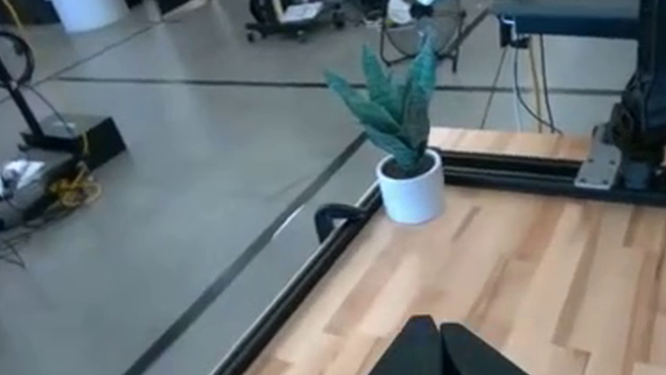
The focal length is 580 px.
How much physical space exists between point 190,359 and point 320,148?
1486 millimetres

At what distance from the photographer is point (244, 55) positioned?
480.2cm

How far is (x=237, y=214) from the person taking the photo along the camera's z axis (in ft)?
9.16

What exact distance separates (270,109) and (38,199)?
4.654 ft

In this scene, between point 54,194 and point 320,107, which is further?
point 320,107

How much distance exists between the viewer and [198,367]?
6.430ft

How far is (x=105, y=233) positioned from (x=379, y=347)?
254.2 centimetres

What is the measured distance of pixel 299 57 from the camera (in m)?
4.56

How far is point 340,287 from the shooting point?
75.9cm

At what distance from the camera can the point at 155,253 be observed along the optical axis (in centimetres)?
266.2

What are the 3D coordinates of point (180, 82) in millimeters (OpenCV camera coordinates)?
(-1141, -782, 4605)

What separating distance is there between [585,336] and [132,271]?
230.5 cm

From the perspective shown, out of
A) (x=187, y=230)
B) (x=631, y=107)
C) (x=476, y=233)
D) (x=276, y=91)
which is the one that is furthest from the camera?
(x=276, y=91)

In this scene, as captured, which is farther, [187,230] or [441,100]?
[441,100]

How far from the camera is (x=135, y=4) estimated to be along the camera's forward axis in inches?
263.65

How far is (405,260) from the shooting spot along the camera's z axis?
30.33 inches

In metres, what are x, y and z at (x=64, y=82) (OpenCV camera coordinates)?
(-2.252, -0.870, 5.228)

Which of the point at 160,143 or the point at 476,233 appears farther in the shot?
the point at 160,143

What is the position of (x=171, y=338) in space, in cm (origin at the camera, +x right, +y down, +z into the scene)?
(-58.3, 55.2, 211.8)

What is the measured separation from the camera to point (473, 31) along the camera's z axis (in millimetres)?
4294

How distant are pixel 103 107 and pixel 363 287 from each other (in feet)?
13.77

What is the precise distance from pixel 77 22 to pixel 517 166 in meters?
6.07

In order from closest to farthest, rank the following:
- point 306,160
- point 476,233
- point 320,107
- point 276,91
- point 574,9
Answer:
1. point 476,233
2. point 574,9
3. point 306,160
4. point 320,107
5. point 276,91
